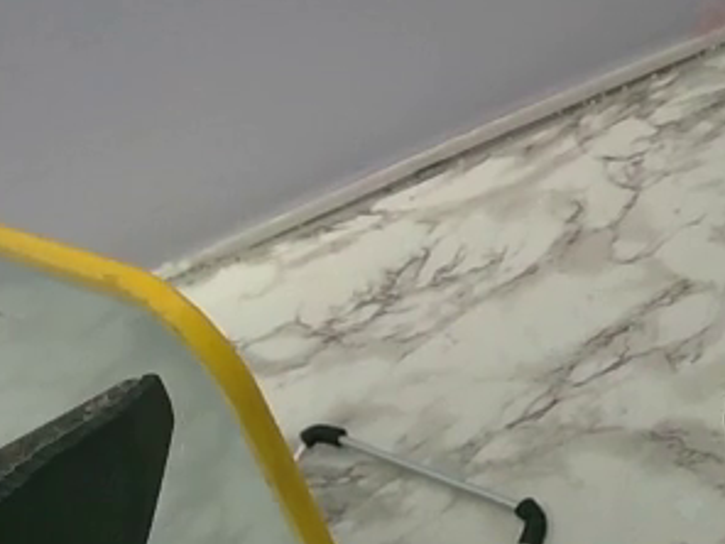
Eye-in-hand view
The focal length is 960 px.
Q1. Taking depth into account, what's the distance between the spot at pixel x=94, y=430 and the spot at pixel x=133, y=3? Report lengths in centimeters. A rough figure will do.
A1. Roughly 55 centimeters.

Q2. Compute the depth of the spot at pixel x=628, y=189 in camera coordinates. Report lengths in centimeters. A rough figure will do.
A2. It's 58 centimeters away.

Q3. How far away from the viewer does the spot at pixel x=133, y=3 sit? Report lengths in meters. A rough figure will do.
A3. Looks like 0.63 meters.

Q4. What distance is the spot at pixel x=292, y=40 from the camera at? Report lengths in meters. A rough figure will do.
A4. I'd estimate 0.66 meters.

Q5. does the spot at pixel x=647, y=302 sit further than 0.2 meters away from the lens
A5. Yes

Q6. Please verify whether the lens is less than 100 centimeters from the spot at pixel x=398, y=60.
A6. Yes

